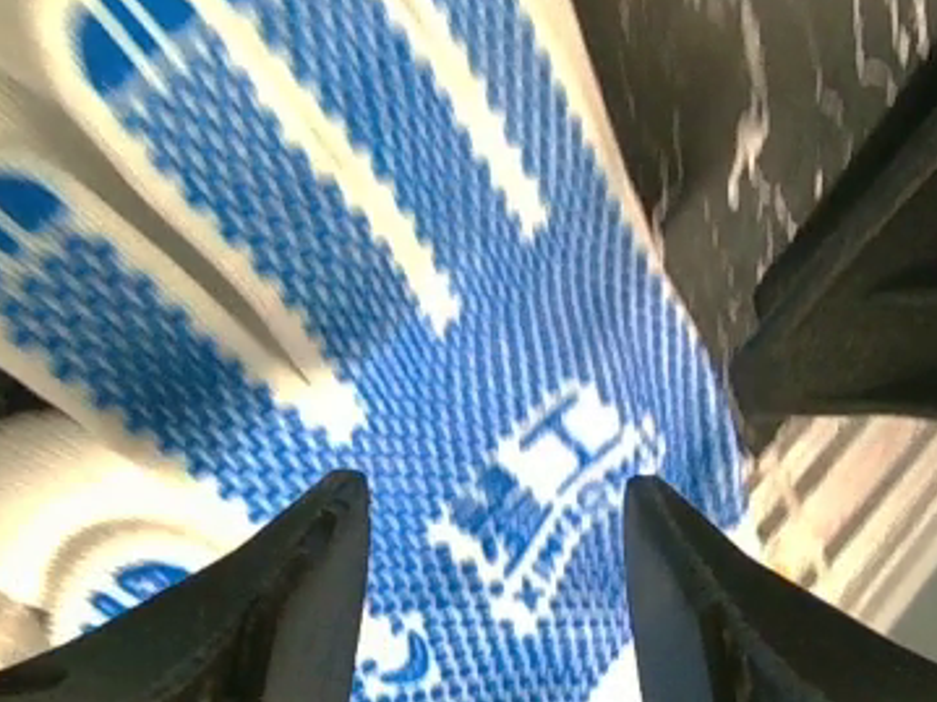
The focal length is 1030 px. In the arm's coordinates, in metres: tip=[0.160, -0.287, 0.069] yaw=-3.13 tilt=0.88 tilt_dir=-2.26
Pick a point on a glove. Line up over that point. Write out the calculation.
Glove: pixel (392, 332)
Going straight down, the gripper lands at: (334, 419)
Offset right in the image ≈ 0.011 m
Offset up in the image ≈ 0.015 m
Image right, in the arm's axes = (cos(yaw), sin(yaw)) = (cos(-3.13), sin(-3.13)) = (-1.000, -0.012)
Image up, in the arm's axes = (-sin(yaw), cos(yaw)) = (0.012, -1.000)
Move = offset right · image right + offset up · image up = 0.011 · (-1.000, -0.012) + 0.015 · (0.012, -1.000) = (-0.011, -0.015) m
Goal = tip + move = (0.160, -0.287) + (-0.011, -0.015) = (0.149, -0.302) m
Distance to move = √((-0.011)² + (-0.015)²) = 0.019 m
Lined up to begin with (within 0.02 m)? 0.019 < 0.02, so yes
